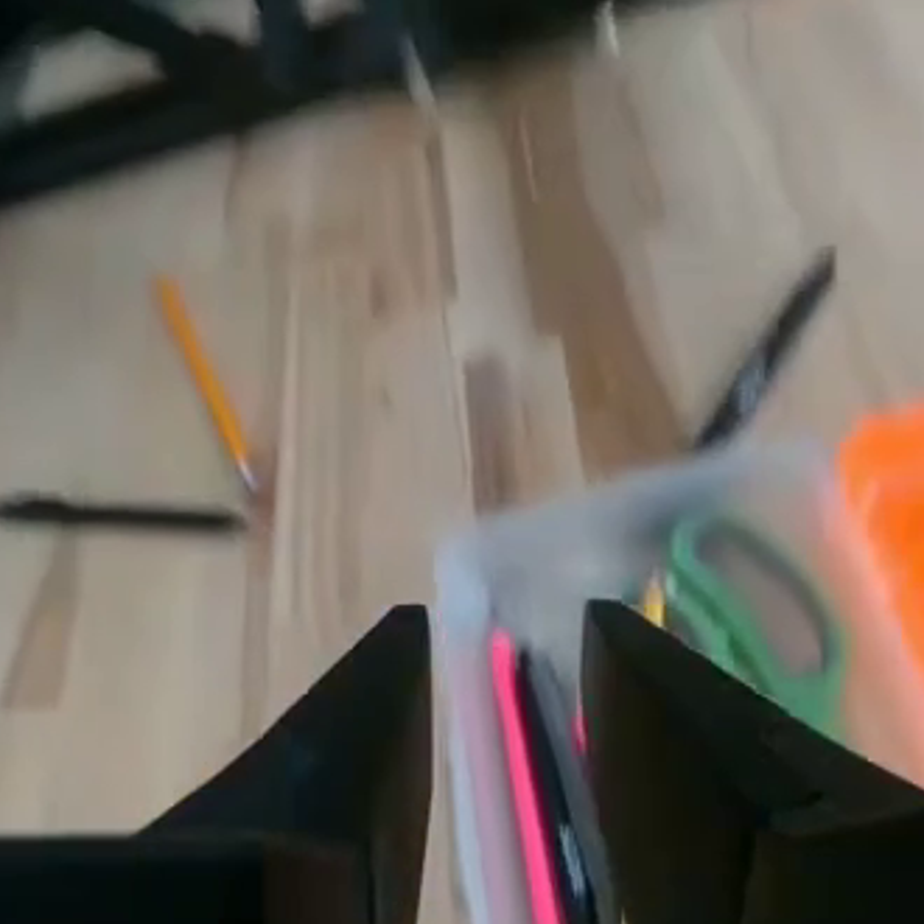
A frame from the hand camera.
Query: how far do I still have to push forward to be even with the yellow pencil at (169, 298)
Give it in metres.
Result: 0.400 m.
Query: Operator check: the yellow pencil at (169, 298) left or right of TCP?
Result: Left.
